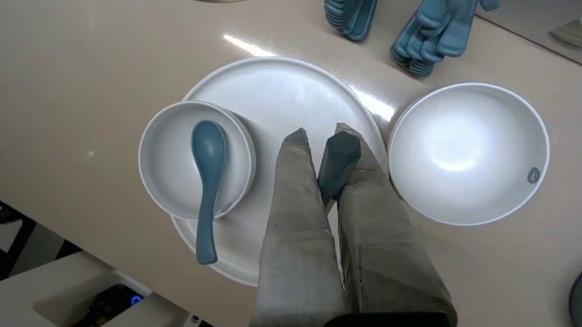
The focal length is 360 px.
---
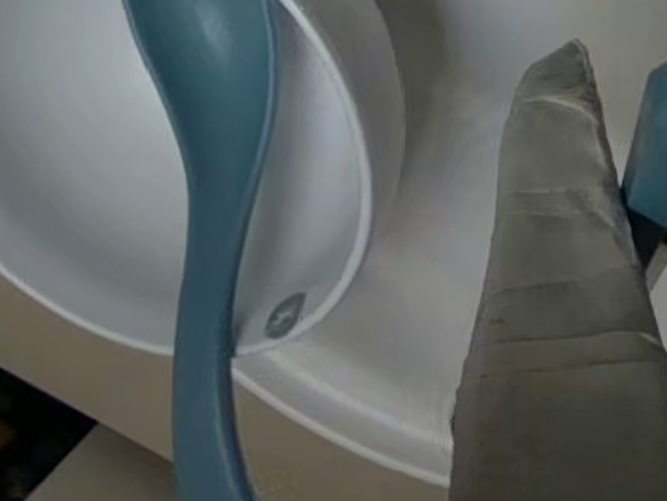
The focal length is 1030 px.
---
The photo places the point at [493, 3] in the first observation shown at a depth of 7.9 inches.
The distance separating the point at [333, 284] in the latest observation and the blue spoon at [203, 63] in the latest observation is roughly 2.7 inches.
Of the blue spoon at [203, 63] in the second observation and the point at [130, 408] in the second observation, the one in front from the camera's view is the blue spoon at [203, 63] in the second observation.
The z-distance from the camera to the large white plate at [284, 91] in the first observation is 14.6 inches.
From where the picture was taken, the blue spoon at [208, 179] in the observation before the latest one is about 14.8 inches away.
